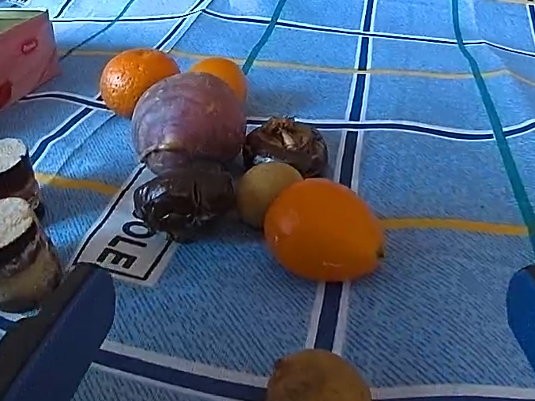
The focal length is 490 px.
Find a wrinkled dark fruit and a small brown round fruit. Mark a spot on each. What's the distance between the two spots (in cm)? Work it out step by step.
Wrinkled dark fruit: at (177, 203), depth ≈ 16.2 cm
Small brown round fruit: at (318, 395), depth ≈ 9.9 cm
Difference across the image ≈ 5.9 cm
Depth difference = 16.2 - 9.9 = 6.3 cm
Straight-line distance = √(difference across the image² + depth difference²) = √(5.9² + 6.3²) = 8.6 cm
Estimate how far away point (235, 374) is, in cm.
12.6
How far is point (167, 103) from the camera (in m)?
0.187
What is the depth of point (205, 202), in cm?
16.4
